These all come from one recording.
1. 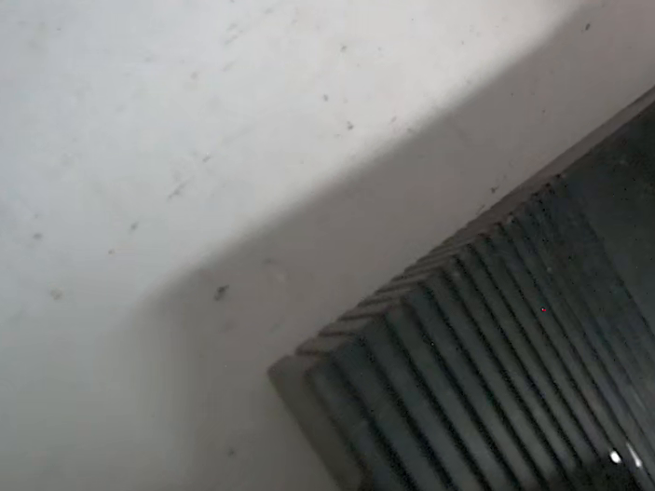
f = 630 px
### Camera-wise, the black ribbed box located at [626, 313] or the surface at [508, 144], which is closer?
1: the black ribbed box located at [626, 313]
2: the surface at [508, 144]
1

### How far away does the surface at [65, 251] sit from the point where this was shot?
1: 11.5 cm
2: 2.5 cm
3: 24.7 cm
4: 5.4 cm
1

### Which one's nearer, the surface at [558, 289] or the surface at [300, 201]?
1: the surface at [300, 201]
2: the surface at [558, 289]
2

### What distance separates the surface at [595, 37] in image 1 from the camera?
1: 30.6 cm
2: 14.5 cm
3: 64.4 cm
2

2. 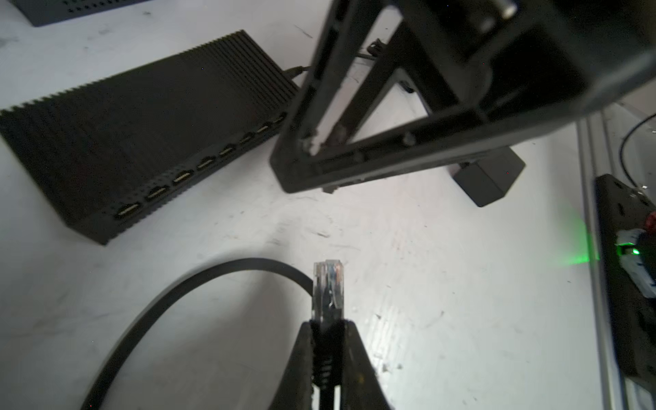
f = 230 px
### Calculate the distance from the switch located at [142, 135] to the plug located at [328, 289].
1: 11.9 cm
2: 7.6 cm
1

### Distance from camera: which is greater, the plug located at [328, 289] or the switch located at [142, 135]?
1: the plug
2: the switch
2

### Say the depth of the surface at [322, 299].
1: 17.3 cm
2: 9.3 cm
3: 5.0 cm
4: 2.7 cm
2

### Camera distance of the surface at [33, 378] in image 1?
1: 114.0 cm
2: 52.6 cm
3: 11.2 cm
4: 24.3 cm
3

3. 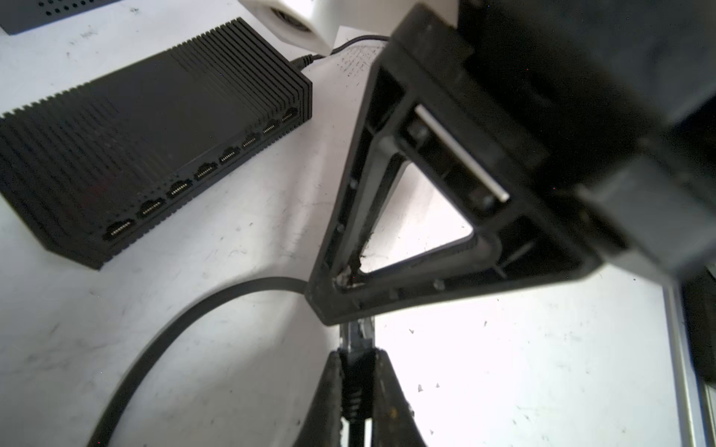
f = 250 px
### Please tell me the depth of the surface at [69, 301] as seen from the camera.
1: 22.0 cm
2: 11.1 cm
2

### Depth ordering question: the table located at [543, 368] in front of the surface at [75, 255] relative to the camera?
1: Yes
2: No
2

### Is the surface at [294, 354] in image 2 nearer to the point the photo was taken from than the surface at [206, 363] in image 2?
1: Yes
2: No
1

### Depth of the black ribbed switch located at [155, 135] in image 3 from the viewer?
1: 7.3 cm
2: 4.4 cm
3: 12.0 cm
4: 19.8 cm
3

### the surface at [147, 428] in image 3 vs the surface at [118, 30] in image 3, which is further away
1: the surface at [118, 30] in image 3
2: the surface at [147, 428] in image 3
1

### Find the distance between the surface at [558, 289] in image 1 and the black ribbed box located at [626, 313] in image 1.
1.4 cm.

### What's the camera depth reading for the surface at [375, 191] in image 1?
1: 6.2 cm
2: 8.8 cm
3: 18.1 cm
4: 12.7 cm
4

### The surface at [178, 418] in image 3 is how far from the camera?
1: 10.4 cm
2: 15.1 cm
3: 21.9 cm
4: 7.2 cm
1

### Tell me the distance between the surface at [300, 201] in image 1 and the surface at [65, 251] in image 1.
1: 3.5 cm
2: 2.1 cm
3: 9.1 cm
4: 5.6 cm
1

